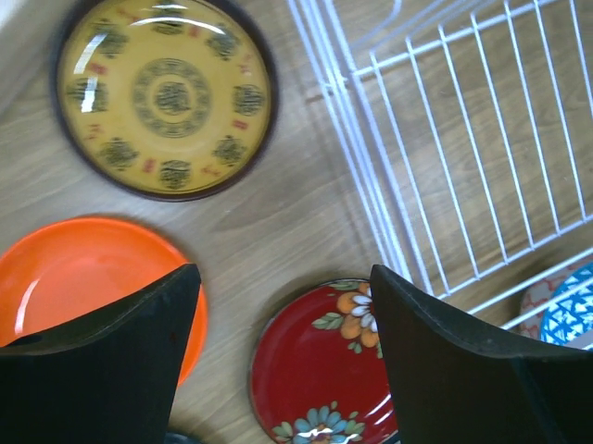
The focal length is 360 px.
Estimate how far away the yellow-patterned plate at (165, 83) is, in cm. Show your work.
Actual size ≈ 14.8 cm
Opposite edges: (55, 99), (277, 99)
Size in the image = 277 − 55 = 222 px
Distance from the camera = focal length × actual size / size in the image = 360 × 14.8 / 222 = 24.0 cm
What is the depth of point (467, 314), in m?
0.093
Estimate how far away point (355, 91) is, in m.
0.289
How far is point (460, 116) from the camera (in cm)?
31.1
